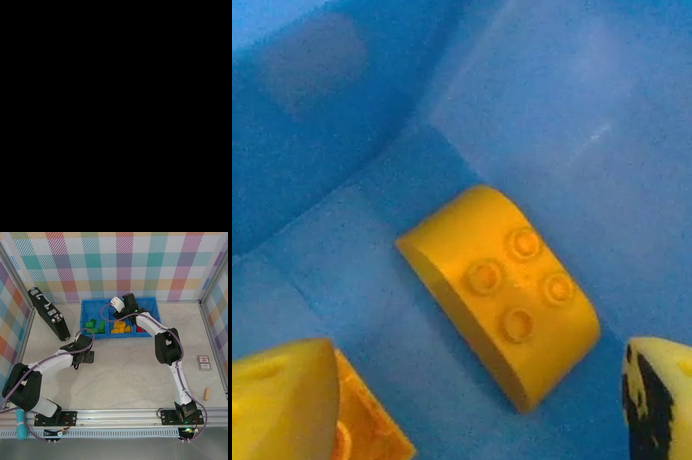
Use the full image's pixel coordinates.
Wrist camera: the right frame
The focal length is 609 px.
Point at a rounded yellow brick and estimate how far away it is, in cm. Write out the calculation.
Position in the image: (502, 293)
Edge pixels: (444, 208), (565, 373)
Size in pixels = sqrt((565 - 444)^2 + (373 - 208)^2) = 205 px
Physical size ≈ 5.9 cm
Depth = focal length * physical size / size in pixels = 609 * 5.9 / 205 = 17.5 cm
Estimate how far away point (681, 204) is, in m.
0.137
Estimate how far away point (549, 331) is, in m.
0.170
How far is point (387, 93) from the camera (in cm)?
14.1
